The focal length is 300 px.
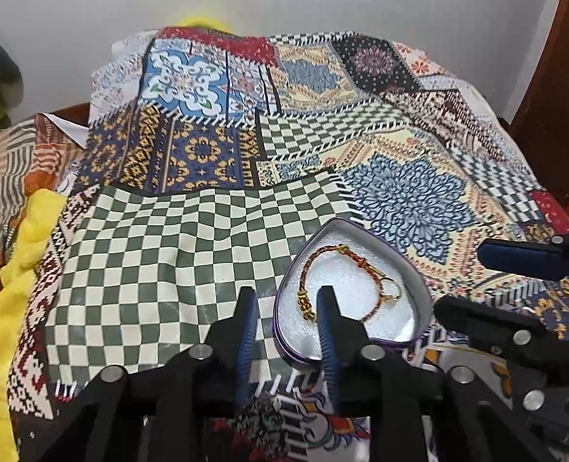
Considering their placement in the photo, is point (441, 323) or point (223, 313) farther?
point (223, 313)

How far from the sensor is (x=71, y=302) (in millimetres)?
175

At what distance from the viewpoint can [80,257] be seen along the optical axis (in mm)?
199

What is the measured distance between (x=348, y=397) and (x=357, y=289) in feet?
0.410

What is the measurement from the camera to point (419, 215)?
0.832 ft

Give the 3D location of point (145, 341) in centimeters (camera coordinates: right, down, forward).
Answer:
(-9.4, 7.5, 17.6)

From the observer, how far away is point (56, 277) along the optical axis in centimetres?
20.8

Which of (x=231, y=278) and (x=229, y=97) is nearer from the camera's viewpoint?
(x=231, y=278)

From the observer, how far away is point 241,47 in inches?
20.25

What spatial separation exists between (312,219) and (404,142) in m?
0.169

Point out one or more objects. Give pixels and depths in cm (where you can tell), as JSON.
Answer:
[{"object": "heart-shaped purple-rimmed jewelry box", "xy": [425, 303], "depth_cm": 17.5}, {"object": "gold ring", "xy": [392, 293]}, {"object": "patchwork bedspread", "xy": [200, 249], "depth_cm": 22.8}]

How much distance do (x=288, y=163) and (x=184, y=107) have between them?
0.163m

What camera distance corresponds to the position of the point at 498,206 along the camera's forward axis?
25.7 cm

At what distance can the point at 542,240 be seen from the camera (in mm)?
239

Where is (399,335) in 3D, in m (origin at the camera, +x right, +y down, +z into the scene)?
(0.070, 0.064, 0.165)

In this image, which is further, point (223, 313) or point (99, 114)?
point (99, 114)

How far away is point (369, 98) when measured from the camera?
47.5 centimetres

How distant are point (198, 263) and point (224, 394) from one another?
15.8cm
